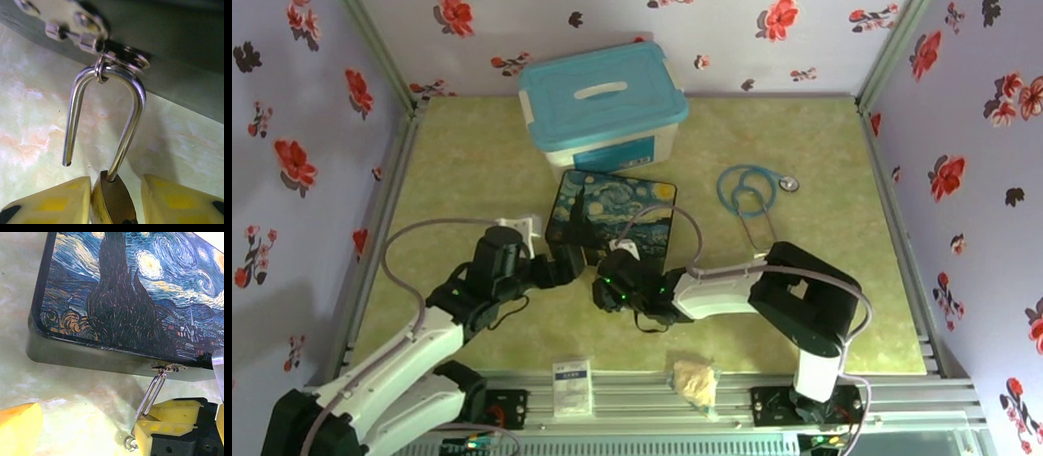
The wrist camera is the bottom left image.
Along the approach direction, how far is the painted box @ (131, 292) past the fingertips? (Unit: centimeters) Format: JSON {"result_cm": 8.3}
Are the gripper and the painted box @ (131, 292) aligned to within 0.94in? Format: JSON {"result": false}
